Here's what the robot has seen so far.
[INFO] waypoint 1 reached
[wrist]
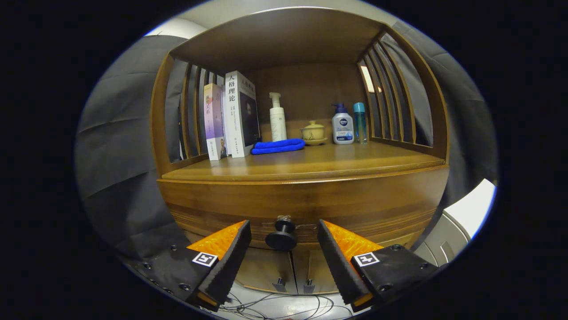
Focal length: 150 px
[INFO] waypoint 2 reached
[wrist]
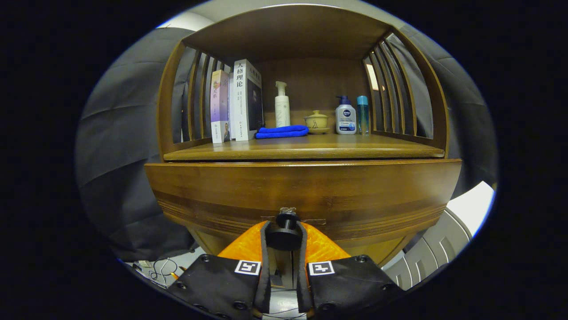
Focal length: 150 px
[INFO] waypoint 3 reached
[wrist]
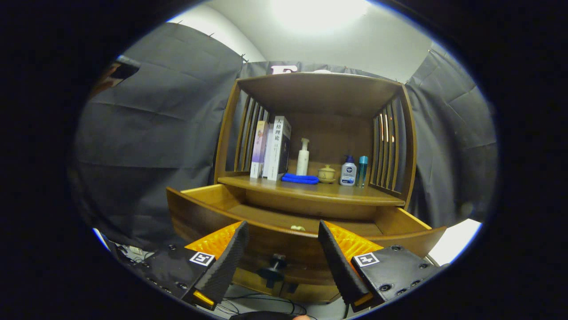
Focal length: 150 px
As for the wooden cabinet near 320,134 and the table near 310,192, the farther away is the wooden cabinet.
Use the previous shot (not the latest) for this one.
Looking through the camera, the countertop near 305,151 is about 17.2 cm away.
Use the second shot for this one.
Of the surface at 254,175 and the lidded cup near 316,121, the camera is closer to the surface at 254,175.
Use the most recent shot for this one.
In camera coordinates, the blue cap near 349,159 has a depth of 55.3 cm.
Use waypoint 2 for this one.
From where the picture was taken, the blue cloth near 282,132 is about 36.5 cm away.
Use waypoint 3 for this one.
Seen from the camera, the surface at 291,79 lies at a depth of 38.8 cm.
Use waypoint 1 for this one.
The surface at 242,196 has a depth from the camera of 18.1 cm.
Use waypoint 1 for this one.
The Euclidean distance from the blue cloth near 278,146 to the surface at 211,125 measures 18.7 cm.
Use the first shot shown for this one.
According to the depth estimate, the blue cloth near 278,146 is 36.3 cm from the camera.
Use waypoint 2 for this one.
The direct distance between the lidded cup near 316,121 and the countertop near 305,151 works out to 27.1 cm.
